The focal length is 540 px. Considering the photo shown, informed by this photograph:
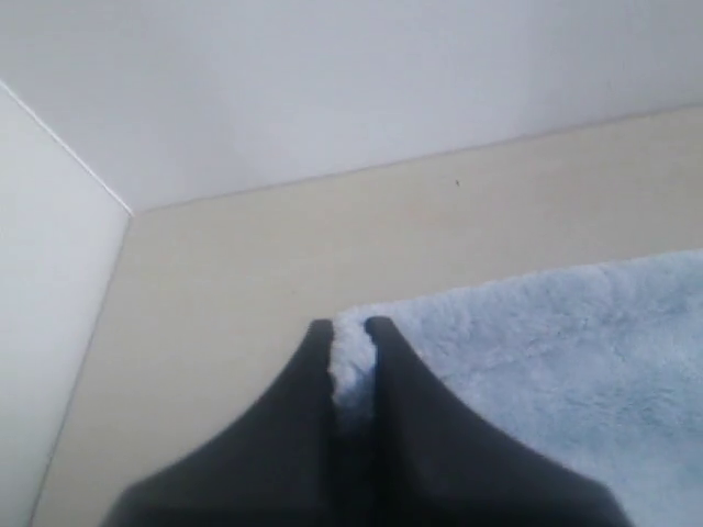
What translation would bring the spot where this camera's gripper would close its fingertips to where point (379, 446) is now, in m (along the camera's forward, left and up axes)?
(-0.033, -0.003, -0.001)

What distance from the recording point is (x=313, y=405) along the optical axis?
3.11 inches

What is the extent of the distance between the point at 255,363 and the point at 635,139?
465mm

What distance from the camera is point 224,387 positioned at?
21.72 inches

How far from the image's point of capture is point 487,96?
55.7 cm

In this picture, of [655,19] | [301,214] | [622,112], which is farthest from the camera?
[301,214]

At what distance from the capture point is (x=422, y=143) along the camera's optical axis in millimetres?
614

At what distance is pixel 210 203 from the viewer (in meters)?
0.727

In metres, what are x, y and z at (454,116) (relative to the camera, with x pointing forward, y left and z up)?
(0.581, -0.113, 0.131)

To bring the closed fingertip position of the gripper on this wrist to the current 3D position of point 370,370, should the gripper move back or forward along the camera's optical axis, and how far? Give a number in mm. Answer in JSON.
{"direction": "back", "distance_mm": 23}

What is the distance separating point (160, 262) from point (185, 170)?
4.80 inches

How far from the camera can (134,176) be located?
26.69 inches

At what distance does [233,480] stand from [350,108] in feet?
1.782

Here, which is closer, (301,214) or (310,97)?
(310,97)

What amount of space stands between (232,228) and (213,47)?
0.238 meters

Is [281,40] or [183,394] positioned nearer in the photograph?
[281,40]

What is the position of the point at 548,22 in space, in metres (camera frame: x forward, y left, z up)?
(0.489, -0.178, 0.194)

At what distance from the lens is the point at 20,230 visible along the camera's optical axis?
0.560 metres

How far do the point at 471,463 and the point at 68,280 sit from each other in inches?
25.37

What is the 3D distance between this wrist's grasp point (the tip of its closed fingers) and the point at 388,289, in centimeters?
44.4

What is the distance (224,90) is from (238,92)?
0.048ft

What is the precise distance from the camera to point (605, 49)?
51.0 centimetres

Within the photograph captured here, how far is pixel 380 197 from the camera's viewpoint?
0.641 m

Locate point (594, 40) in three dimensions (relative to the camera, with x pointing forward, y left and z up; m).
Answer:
(0.502, -0.226, 0.183)

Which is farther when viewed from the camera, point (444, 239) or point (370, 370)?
point (444, 239)

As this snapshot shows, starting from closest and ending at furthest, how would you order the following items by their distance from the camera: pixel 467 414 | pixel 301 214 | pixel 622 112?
pixel 467 414, pixel 622 112, pixel 301 214

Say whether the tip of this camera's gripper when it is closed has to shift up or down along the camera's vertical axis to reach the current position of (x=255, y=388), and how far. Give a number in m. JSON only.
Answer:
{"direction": "down", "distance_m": 0.117}
